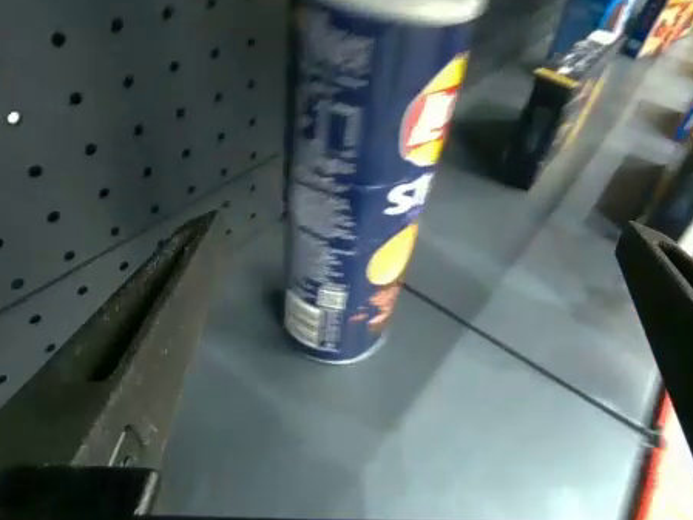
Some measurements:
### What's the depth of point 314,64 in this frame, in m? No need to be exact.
0.19 meters

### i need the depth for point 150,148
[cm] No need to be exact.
26 centimeters

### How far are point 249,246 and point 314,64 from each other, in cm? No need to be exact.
18 centimeters

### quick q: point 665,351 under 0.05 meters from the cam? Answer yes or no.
no

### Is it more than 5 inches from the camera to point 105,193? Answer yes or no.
yes

